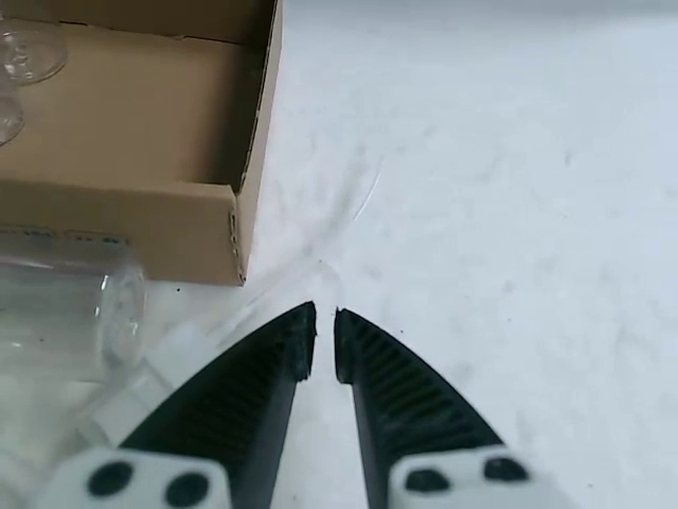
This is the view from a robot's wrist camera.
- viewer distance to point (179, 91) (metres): 0.233
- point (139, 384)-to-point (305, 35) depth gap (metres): 0.123
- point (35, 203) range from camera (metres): 0.134
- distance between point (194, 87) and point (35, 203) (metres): 0.123
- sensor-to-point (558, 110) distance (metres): 0.266
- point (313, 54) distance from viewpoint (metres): 0.265
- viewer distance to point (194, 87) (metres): 0.236
